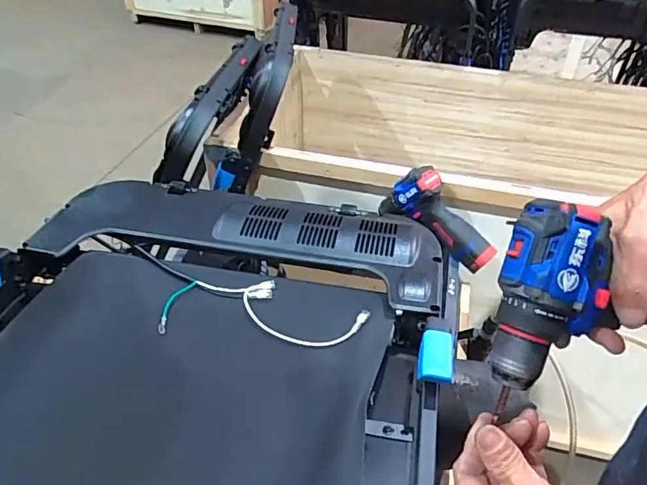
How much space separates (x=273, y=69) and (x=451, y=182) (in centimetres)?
36.6

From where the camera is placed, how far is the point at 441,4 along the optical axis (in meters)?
1.265

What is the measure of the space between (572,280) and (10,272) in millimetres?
565

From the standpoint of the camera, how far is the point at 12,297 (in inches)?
22.42

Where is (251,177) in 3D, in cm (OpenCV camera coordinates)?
(-13.8, -12.5, 96.0)

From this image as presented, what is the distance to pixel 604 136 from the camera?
1.329m

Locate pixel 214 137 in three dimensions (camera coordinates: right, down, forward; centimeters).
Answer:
(-20.7, -20.0, 95.4)

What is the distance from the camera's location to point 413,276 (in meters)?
0.551

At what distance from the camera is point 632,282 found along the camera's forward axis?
332 millimetres

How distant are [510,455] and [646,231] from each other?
0.184m

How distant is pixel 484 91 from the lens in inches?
52.57

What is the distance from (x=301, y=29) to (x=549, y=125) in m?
0.755

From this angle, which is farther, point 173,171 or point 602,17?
point 602,17

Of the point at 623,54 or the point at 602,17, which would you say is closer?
the point at 602,17

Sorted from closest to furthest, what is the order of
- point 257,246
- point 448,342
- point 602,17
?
point 448,342
point 257,246
point 602,17

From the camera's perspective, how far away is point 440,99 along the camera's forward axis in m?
1.386

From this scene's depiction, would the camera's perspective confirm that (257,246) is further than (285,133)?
No

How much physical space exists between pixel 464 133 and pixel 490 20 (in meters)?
0.322

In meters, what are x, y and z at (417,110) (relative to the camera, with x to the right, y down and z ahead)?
(0.272, -0.385, 1.422)

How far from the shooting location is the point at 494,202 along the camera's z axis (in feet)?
2.813

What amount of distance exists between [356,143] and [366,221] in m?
0.950

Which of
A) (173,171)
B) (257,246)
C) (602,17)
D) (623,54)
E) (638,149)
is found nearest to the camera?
(257,246)

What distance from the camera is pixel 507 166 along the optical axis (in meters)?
1.434
